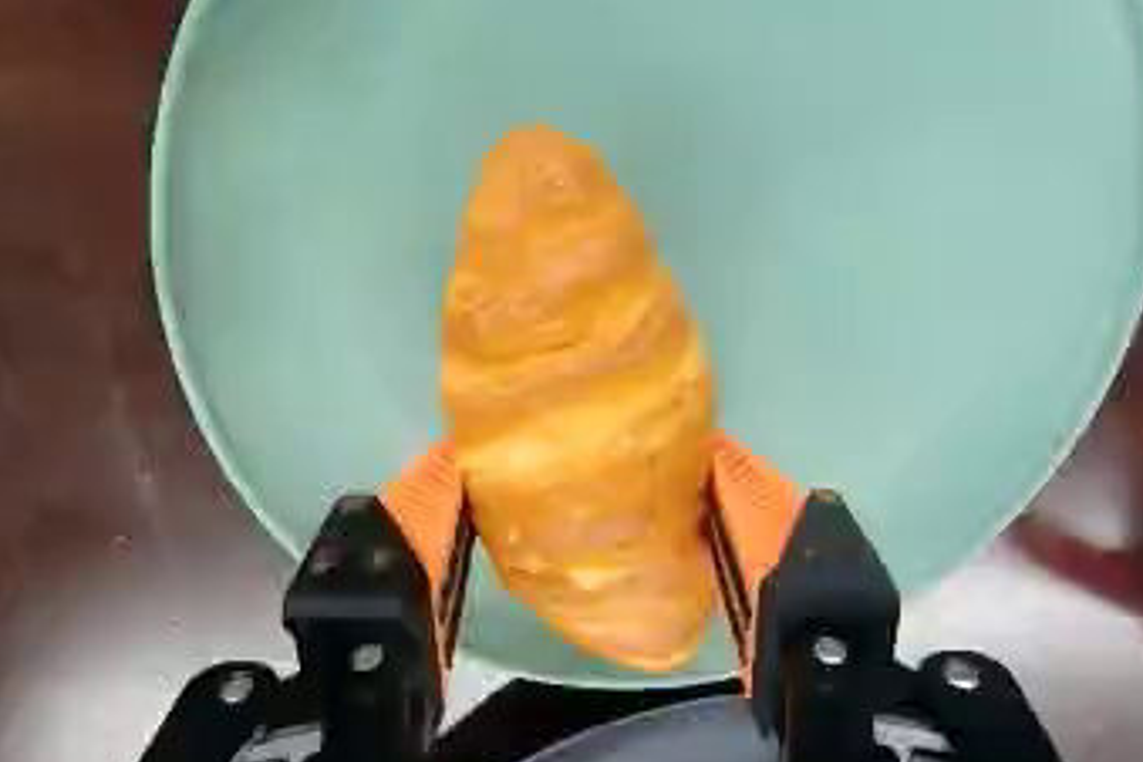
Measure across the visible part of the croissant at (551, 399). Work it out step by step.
Physical span ≈ 5.8 cm
Opposite edges: (443, 399), (713, 399)
Span in the image = 713 − 443 = 270 px
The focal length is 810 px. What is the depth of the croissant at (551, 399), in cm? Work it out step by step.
Distance from the camera = focal length × physical span / span in the image = 810 × 5.8 / 270 = 17.4 cm
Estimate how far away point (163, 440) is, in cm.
21.1
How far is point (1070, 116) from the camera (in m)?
0.207
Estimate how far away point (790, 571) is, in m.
0.136
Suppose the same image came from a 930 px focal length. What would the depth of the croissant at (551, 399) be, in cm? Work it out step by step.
Distance from the camera = focal length × physical span / span in the image = 930 × 5.8 / 270 = 20.0 cm
